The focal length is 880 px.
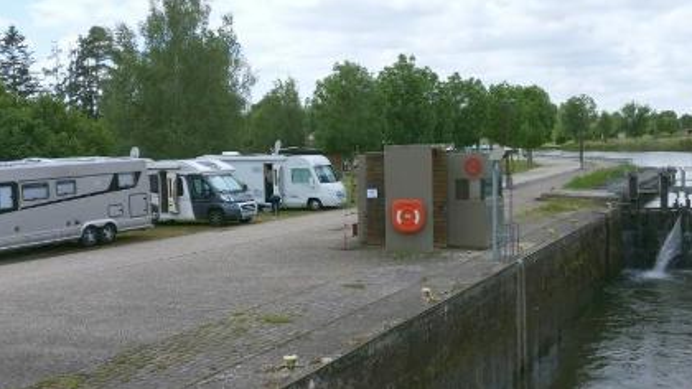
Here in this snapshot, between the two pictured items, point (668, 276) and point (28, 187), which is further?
point (668, 276)

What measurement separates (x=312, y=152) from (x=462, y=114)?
23.2 m

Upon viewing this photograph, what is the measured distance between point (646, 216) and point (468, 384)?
19804 mm

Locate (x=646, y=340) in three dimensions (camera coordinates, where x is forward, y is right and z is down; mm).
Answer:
(18786, 6510, 3157)

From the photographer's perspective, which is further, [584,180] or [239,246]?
[584,180]

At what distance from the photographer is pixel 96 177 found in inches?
964

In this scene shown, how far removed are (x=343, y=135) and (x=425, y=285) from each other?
39148 mm

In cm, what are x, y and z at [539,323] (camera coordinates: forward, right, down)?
(1820, 404, 270)

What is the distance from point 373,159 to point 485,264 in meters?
4.61

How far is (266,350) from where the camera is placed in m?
10.2

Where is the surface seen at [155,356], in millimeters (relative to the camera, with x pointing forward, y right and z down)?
(10250, -2193, 1874)

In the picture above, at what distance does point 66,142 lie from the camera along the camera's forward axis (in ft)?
124

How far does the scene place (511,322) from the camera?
16.3m

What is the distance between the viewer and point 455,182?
19.6 m

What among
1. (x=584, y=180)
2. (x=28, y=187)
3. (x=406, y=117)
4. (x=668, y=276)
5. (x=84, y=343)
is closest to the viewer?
(x=84, y=343)

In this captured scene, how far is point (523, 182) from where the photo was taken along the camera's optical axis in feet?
156

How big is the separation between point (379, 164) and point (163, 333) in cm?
956

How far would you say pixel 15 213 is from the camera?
72.9ft

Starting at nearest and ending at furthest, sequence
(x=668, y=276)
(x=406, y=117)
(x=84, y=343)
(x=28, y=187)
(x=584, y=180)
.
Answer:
(x=84, y=343), (x=28, y=187), (x=668, y=276), (x=584, y=180), (x=406, y=117)

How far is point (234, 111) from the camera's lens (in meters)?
46.0

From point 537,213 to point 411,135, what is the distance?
1091 inches

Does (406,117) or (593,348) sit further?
(406,117)

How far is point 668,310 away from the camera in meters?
22.0
